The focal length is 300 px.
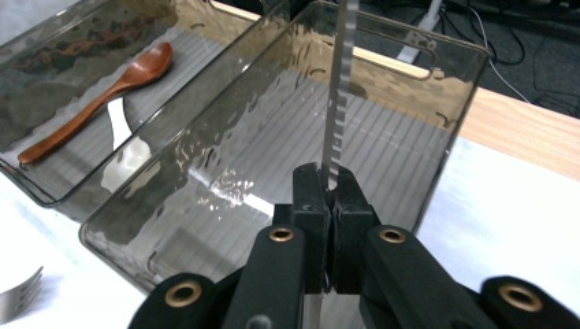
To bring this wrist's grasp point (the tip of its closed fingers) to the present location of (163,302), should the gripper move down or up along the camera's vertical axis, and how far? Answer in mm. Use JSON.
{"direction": "down", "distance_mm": 18}

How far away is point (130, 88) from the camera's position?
31.4 cm

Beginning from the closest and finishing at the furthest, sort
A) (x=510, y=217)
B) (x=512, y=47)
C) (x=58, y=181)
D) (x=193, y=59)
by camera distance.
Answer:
(x=510, y=217) → (x=58, y=181) → (x=193, y=59) → (x=512, y=47)

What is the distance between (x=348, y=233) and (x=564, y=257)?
9.10 inches

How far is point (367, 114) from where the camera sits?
0.288 m

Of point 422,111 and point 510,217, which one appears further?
point 422,111

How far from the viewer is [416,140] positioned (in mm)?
269

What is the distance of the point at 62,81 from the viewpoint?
0.968ft

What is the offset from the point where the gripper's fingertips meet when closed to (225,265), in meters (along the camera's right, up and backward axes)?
(-0.057, -0.068, -0.107)

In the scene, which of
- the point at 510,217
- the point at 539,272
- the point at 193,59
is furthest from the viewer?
the point at 193,59

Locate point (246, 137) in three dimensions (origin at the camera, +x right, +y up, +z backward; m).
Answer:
(-0.039, 0.024, -0.272)

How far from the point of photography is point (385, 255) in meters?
0.063

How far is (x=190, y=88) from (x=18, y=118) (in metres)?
0.200

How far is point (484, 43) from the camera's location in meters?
1.336

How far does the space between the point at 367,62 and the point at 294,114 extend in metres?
0.084

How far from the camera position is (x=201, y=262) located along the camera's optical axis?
221mm

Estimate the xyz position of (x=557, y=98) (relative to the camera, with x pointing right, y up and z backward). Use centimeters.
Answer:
(104.4, 25.9, -115.2)

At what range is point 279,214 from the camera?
88 mm

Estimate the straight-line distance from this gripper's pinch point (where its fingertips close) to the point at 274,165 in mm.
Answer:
152

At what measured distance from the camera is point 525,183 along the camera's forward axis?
244mm

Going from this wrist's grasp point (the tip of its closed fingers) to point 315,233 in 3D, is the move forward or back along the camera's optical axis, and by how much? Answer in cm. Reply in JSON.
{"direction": "back", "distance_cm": 3.6}

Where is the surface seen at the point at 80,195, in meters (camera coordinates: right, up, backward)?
(-0.126, -0.018, -0.177)

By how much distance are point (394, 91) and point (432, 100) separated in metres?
0.035

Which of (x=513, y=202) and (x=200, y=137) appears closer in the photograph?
(x=200, y=137)

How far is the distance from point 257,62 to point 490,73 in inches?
53.86

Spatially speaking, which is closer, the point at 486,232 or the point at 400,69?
the point at 486,232

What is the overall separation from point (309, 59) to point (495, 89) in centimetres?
121.6
